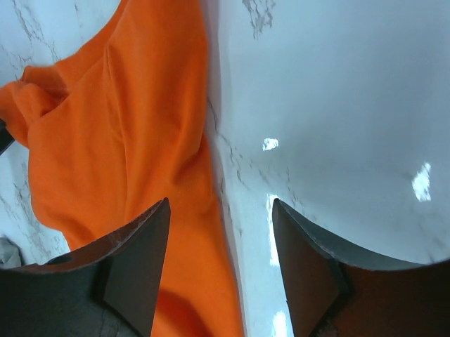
Is the orange cloth seen at column 108, row 119 beyond where the jaws end up after a 30 millimeters advance along their pointing direction?
A: Yes B: No
=> A
Relative to my gripper, is the orange cloth seen at column 108, row 119 on the left or the right?
A: left B: right
=> A
